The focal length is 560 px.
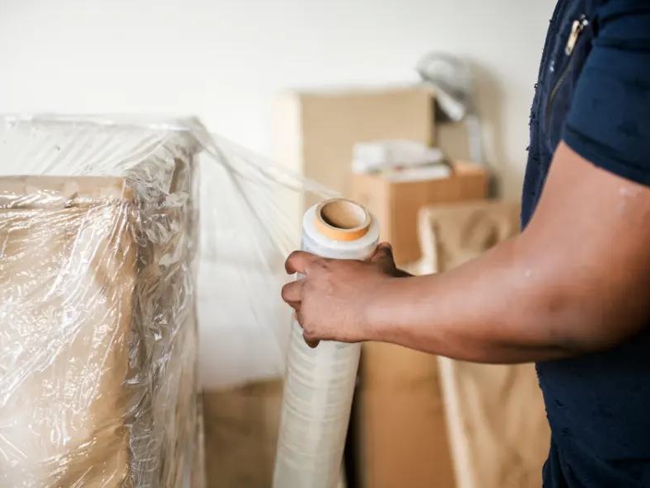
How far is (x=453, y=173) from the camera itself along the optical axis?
66.0 inches

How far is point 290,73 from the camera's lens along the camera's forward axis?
1740 millimetres

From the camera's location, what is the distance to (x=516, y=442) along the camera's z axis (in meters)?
1.33

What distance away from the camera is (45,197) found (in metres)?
0.52

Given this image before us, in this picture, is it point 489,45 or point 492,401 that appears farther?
point 489,45

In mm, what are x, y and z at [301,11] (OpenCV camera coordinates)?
(-72, -705, 1706)

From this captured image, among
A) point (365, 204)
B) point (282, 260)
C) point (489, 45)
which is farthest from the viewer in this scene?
point (489, 45)

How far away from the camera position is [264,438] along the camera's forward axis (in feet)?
4.52

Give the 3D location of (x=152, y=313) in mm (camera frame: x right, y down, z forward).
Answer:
(-189, 76, 619)

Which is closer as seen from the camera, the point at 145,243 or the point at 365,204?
the point at 145,243

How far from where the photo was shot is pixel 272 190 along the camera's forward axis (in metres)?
0.85

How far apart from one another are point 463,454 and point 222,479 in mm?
588

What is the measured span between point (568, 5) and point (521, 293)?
0.27 metres

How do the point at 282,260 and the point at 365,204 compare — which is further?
the point at 365,204

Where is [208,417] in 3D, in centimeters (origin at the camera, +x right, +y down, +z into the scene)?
(-28, 42, 138)

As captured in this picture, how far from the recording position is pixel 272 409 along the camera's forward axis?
4.41 ft

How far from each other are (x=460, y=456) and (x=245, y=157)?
2.92ft

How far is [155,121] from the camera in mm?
841

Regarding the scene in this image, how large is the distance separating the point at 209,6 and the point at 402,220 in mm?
829

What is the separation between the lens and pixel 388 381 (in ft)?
5.14

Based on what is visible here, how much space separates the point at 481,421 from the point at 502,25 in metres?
1.35

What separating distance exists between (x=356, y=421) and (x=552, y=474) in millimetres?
1034

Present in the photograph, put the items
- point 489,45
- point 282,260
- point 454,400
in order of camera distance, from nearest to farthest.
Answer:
1. point 282,260
2. point 454,400
3. point 489,45
